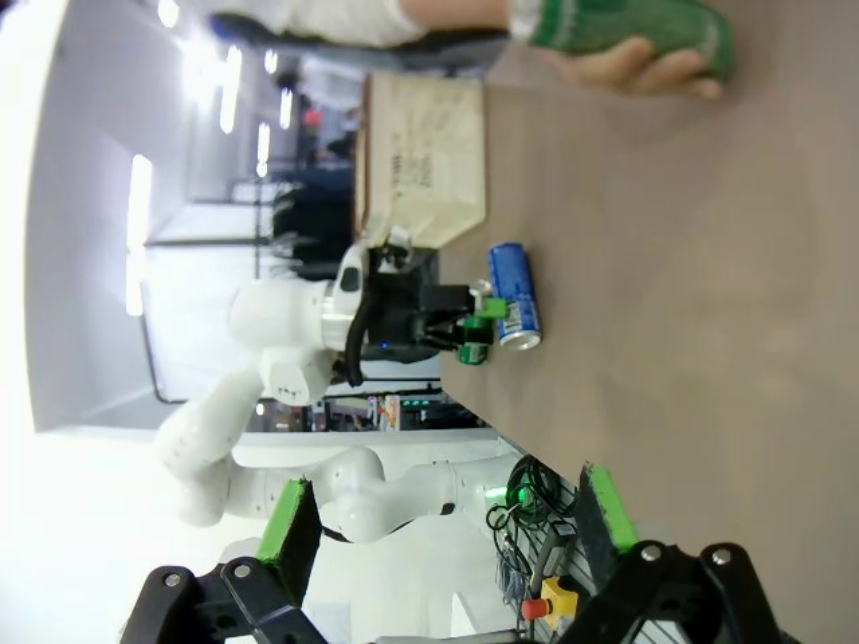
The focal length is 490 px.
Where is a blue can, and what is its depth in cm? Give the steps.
Location: (520, 334)
Edges: (504, 245), (522, 349)
Apparent span = sqrt((522 - 504)**2 + (349 - 245)**2) = 106 px
Physical span ~ 13.6 cm
Distance = focal length * physical span / apparent span = 490 * 13.6 / 106 = 62.9 cm
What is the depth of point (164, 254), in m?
2.18
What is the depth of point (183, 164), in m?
2.93
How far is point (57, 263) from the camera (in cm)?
178.7
